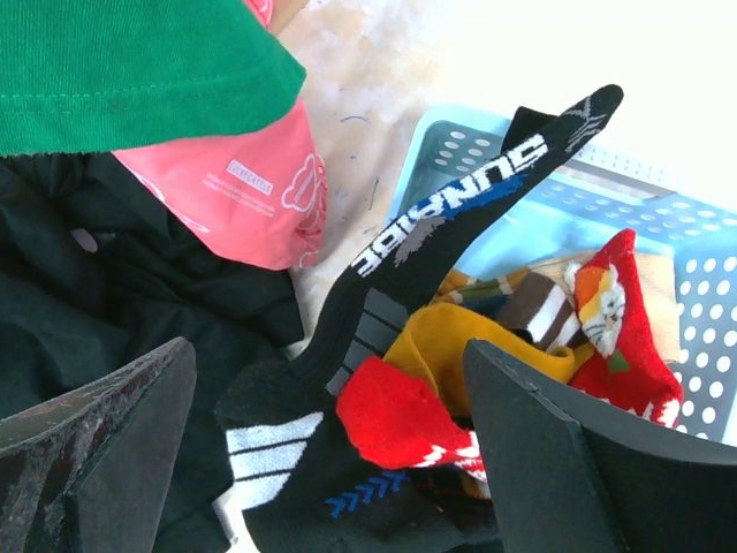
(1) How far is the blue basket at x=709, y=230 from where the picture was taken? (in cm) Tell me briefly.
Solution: It's about 30.5 cm away.
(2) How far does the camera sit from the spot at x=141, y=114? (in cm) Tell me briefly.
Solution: Depth: 14.4 cm.
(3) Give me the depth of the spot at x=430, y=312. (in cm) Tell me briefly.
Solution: I'd estimate 26.0 cm.
